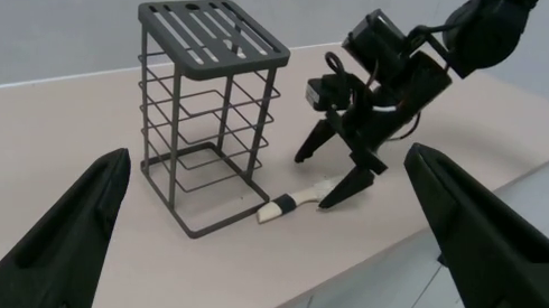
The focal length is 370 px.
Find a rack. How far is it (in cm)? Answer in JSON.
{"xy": [216, 45], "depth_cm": 34.4}
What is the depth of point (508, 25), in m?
0.378
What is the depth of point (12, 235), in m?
0.385
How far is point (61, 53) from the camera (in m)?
0.671
